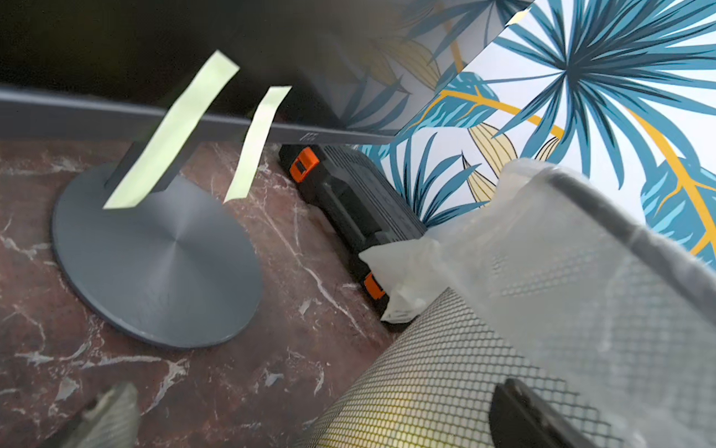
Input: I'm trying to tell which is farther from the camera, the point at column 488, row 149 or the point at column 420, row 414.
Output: The point at column 488, row 149
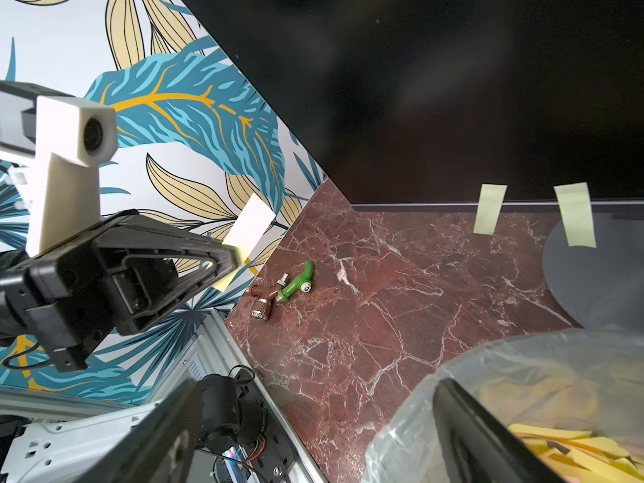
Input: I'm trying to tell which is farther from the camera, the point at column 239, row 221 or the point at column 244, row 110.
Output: The point at column 244, row 110
